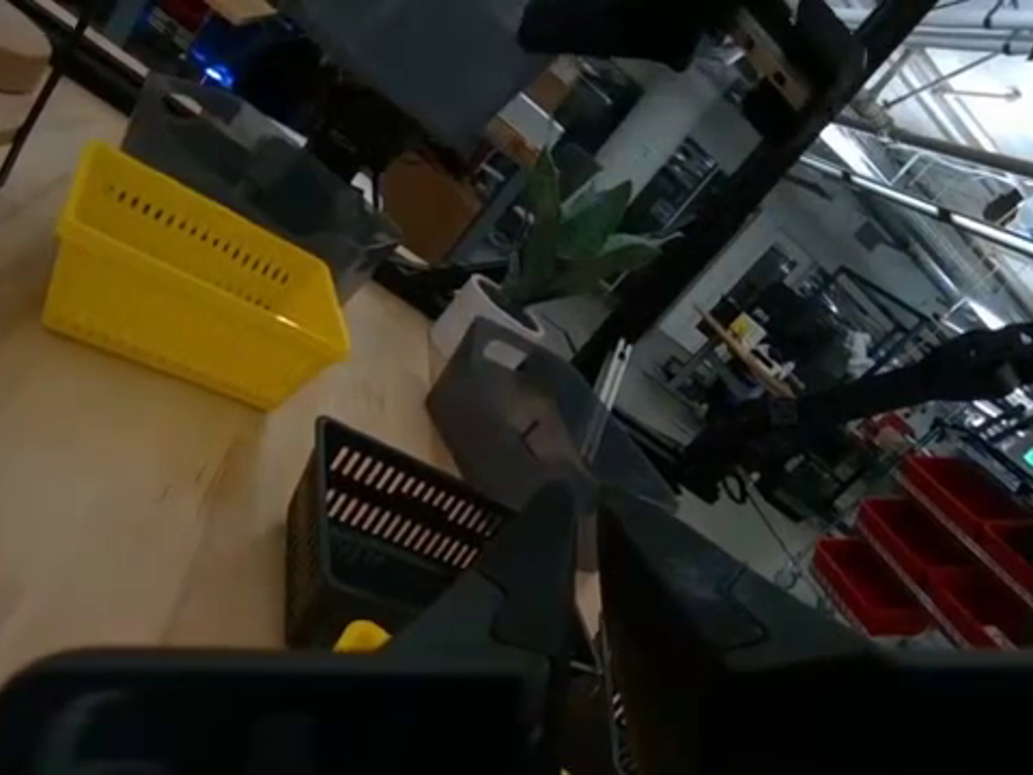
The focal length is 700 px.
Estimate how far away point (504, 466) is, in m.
0.52
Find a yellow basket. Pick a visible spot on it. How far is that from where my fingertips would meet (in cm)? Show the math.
Where the fingertips would meet: at (593, 516), depth: about 11.0 cm
Yellow basket: at (186, 289), depth: about 34.8 cm
Forward = object depth - fingertip depth = 34.8 - 11.0 = 23.8 cm
Right of the fingertips: about -18.2 cm
Down from the fingertips: about -7.1 cm
Straight-line distance = sqrt(forward^2 + right^2 + down^2) = sqrt(23.8^2 + (-18.2)^2 + (-7.1)^2) = 30.8 cm
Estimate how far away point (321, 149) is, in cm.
64.8
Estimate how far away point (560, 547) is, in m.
0.08
